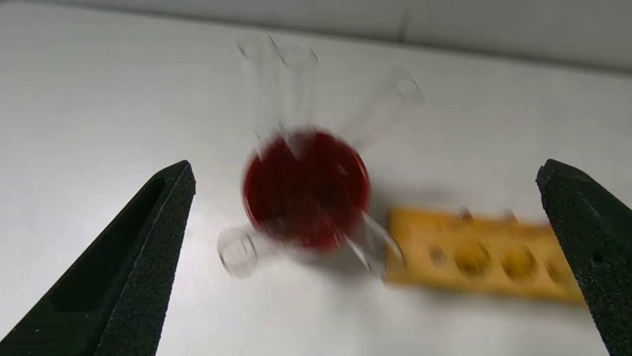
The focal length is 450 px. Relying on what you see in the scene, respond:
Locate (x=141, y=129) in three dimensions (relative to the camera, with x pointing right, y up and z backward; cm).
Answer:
(-15.4, 4.3, -39.9)

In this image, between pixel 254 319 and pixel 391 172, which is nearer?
pixel 254 319

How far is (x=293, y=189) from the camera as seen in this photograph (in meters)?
0.330

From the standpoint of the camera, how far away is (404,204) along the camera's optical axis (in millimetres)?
374

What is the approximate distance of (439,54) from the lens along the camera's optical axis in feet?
1.363

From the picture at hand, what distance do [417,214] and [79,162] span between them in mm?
290

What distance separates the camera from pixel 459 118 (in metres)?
0.396

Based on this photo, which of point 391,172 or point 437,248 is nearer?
point 437,248

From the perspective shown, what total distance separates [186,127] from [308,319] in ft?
0.644

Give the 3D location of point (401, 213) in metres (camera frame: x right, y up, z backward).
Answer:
(0.071, -0.029, -0.362)

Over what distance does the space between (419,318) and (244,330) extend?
139mm

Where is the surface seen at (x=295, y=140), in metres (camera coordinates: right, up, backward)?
(-0.013, 0.025, -0.299)

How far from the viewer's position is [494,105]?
0.399 m

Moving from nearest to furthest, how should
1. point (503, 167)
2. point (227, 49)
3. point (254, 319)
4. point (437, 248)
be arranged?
point (437, 248)
point (254, 319)
point (503, 167)
point (227, 49)

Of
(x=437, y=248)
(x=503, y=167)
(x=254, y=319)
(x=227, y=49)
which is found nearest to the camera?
(x=437, y=248)

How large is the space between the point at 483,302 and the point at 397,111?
0.178 meters

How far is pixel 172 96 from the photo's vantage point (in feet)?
1.336

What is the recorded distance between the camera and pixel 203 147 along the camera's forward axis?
392 mm

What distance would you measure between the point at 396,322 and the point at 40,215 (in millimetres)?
308

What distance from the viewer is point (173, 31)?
1.401 ft

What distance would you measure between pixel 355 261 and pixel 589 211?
0.901ft

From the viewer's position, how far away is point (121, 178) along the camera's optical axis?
1.266ft

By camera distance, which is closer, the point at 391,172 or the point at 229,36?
the point at 391,172
